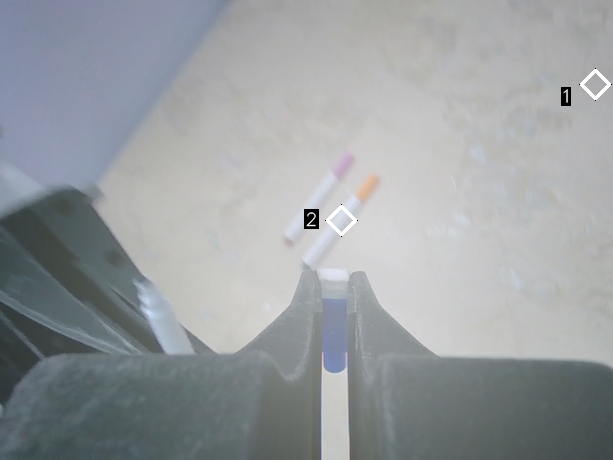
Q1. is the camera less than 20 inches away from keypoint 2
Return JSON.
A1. {"answer": true}

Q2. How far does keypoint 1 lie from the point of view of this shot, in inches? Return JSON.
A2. {"answer_in": 14.6}

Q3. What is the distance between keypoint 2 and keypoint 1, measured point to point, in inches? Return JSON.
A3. {"answer_in": 11.0}

